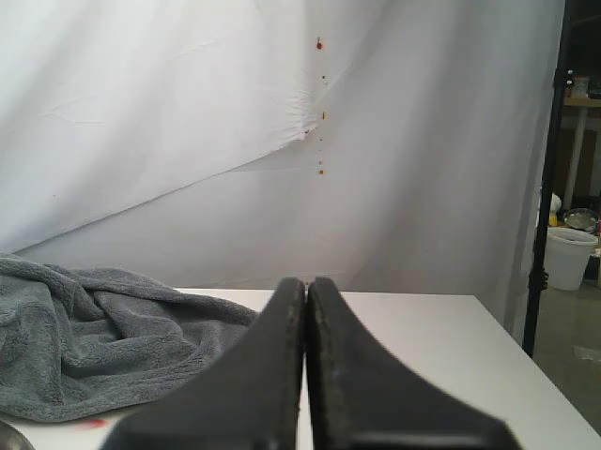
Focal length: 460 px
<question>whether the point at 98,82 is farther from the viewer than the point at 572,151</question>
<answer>no</answer>
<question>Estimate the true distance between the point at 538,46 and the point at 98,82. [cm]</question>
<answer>Approximately 88.7 cm.</answer>
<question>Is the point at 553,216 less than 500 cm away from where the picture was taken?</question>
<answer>yes</answer>
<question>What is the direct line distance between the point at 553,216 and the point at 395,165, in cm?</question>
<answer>Roughly 296.7 cm.</answer>
